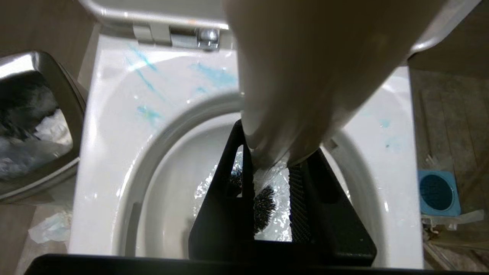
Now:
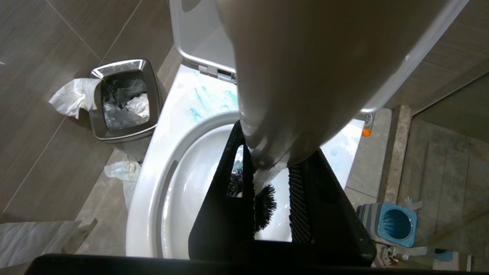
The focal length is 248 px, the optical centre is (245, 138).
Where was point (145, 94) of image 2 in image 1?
[60, 109]
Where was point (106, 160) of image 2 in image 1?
[29, 220]
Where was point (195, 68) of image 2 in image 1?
[128, 37]
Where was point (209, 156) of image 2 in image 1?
[189, 178]
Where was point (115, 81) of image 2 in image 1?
[1, 98]
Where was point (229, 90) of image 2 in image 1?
[198, 62]
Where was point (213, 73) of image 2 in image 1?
[163, 38]
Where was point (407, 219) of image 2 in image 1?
[444, 183]
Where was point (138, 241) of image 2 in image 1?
out of view
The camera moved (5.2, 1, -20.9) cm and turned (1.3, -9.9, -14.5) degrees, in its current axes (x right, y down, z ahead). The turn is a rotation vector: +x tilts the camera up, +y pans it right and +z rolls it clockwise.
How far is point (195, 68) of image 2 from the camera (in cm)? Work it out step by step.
In image 1: (128, 37)
Lens distortion: small
Corrected for the turn = (128, 37) rotated by (-1.3, 9.9, 14.5) degrees = (203, 29)
Shift in y = 29 - 68 = -39 px
Pixels from centre = 29 - 138 = -109 px
Depth = (focal length × move down - pixels from centre × move ahead) / shift = (248 × 1 - (-109) × (-20.9)) / (-39) = (248 - 2278.1) / (-39) = -2030.1 / (-39) = 52.1 cm
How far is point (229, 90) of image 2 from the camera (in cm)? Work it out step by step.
In image 1: (198, 62)
Lens distortion: small
Corrected for the turn = (198, 62) rotated by (-1.3, 9.9, 14.5) degrees = (260, 65)
Shift in x = 260 - 229 = 31 px
Pixels from centre = 260 - 245 = 15 px
Depth = (focal length × move right - pixels from centre × move ahead) / shift = (248 × 5.2 - 15 × (-20.9)) / 31 = (1289.6 - (-313.5)) / 31 = 1603.1 / 31 = 51.7 cm
